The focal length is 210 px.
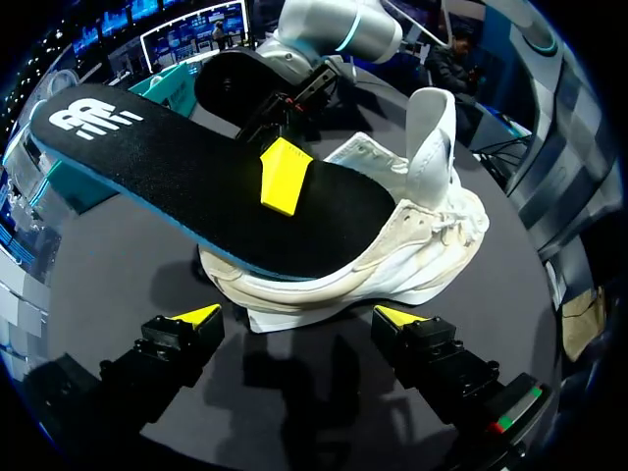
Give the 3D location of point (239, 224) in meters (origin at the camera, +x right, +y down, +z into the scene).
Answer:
(-0.032, -0.005, 0.094)

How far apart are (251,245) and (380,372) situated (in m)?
0.158

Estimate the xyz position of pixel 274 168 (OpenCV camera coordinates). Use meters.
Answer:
(-0.018, -0.035, 0.105)

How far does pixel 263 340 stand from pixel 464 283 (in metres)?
0.226

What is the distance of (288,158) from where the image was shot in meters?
0.110

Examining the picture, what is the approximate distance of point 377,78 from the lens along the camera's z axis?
558 mm

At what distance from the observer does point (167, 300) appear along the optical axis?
0.180 meters

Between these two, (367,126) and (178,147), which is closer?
(178,147)

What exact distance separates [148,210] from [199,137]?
0.803 ft

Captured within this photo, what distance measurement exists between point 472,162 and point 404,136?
6.24 inches

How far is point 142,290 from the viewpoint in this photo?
18.3 centimetres

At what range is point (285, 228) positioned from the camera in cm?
10.8

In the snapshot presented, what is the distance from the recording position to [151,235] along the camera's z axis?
223 millimetres

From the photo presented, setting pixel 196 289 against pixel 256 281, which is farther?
pixel 196 289

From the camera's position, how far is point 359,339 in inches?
6.53

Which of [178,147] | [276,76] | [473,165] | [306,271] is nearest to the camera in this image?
[178,147]

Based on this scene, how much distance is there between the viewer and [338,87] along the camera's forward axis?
18.26 inches

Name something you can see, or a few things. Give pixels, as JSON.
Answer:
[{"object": "shoe", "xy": [412, 250]}]
